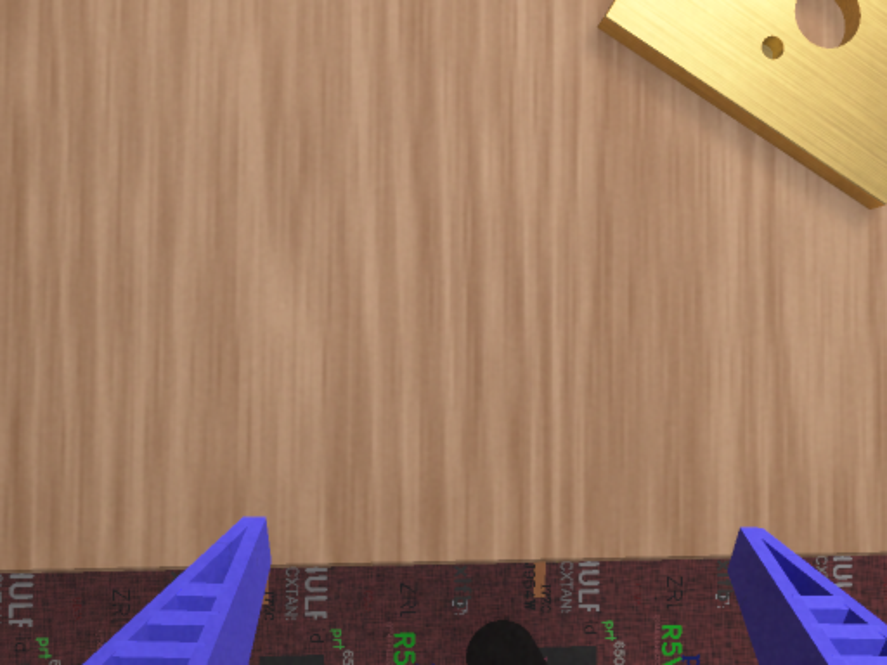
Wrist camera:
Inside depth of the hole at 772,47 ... 0.009 meters
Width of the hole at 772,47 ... 0.010 meters
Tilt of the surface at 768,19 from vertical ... 90 degrees
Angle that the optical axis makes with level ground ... 84 degrees
